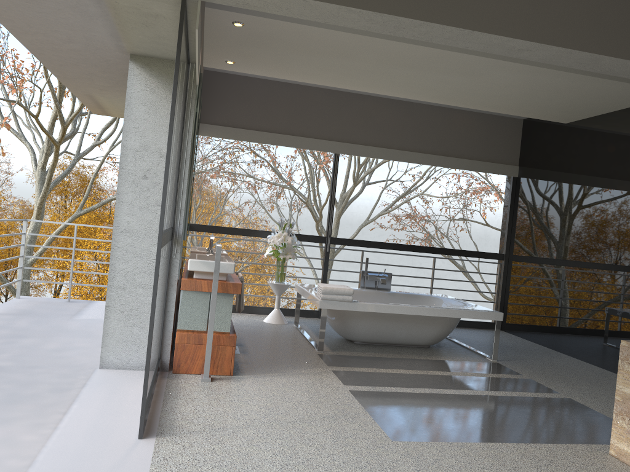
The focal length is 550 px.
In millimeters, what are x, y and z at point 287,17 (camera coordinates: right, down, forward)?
(-221, -1685, 4310)

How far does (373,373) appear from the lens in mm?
4622

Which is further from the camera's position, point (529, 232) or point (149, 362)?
point (529, 232)

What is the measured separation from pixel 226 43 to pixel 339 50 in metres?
1.05

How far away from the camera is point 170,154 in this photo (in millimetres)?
2845

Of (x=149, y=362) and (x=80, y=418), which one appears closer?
(x=149, y=362)

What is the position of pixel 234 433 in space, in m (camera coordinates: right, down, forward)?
(-0.45, 1.13, 3.03)

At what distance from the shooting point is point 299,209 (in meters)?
21.9

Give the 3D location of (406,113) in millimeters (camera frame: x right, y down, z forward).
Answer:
(1227, -1575, 7327)

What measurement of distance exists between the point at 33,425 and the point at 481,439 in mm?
2552

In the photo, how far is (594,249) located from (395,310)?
2489 mm

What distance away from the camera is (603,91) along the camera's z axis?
5.30 metres

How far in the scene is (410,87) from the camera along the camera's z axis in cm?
585

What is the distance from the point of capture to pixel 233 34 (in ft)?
15.5

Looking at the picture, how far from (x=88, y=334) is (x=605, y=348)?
5.22m

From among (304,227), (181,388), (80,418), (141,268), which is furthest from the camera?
(304,227)

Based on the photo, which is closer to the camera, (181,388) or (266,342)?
(181,388)

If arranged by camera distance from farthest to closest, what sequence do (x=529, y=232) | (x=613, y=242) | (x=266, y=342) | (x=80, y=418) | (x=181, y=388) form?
1. (x=529, y=232)
2. (x=613, y=242)
3. (x=266, y=342)
4. (x=181, y=388)
5. (x=80, y=418)

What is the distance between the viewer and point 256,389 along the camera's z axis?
386 cm

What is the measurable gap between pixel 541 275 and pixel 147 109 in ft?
17.3

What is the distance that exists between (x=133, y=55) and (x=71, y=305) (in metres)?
3.56

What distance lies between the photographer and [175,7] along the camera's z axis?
3.00 meters

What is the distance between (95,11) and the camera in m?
3.19
